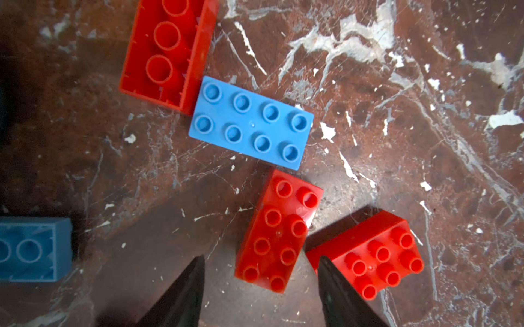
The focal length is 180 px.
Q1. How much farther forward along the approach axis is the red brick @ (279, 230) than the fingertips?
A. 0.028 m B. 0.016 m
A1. B

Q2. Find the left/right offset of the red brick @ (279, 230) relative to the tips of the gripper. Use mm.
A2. Right: 11 mm.

